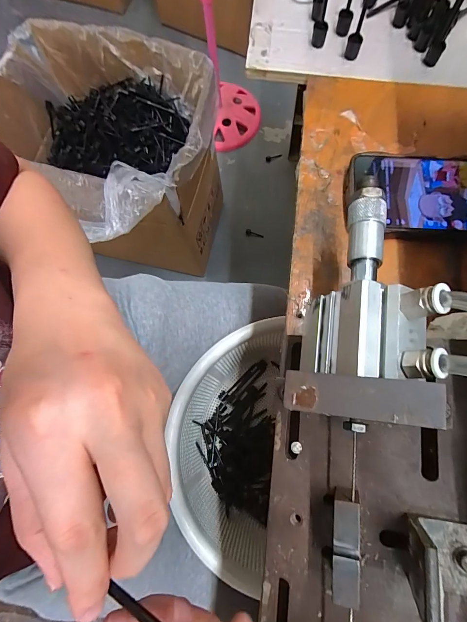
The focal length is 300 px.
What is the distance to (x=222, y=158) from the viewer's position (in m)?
1.172

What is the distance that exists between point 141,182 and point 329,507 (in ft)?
2.052

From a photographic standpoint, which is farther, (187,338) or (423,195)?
(187,338)

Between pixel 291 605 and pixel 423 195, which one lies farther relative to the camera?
pixel 423 195

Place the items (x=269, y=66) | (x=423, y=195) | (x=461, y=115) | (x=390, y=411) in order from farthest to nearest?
1. (x=269, y=66)
2. (x=461, y=115)
3. (x=423, y=195)
4. (x=390, y=411)

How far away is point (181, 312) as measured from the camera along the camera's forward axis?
1.363ft

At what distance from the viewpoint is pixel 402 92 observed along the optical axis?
0.995 feet

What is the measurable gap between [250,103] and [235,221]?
1.543ft

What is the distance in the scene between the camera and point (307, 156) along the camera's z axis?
0.294 m

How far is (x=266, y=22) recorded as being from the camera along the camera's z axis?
1.139ft

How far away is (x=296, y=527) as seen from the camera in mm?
179

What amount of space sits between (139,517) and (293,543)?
0.440ft

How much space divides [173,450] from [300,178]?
363mm

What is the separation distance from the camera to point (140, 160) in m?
0.764

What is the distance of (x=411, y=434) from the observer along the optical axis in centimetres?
17.2

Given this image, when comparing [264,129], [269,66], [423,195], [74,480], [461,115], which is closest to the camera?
[74,480]

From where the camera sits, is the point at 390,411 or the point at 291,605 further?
the point at 291,605

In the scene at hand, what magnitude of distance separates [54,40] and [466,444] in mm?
1069

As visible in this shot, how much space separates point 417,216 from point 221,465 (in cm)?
43.9

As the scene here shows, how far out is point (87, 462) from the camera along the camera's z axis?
0.107 m

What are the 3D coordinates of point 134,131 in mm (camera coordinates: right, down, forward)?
(-226, -412, 764)

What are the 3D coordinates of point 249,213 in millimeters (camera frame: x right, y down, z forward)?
(66, -343, 1117)

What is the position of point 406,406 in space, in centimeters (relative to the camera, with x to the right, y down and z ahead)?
(7.6, 4.2, 12.1)
